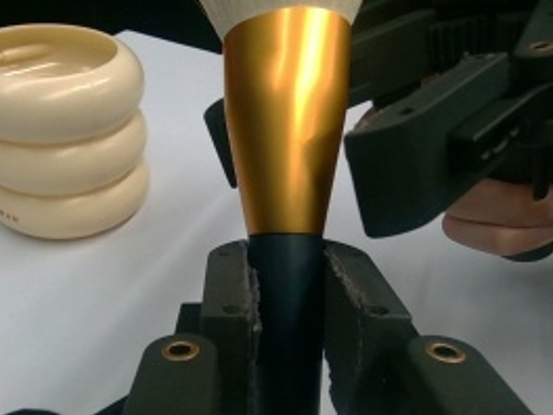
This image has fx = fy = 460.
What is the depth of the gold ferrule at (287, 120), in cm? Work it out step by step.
Physical size ~ 2.3 cm
Edges: (227, 120), (342, 120)
Apparent size = 342 - 227 = 115 px
Distance = focal length * physical size / apparent size = 460 * 2.3 / 115 = 9.2 cm
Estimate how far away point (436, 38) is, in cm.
15.1
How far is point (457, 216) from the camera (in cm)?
18.4
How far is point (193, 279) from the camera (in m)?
0.266
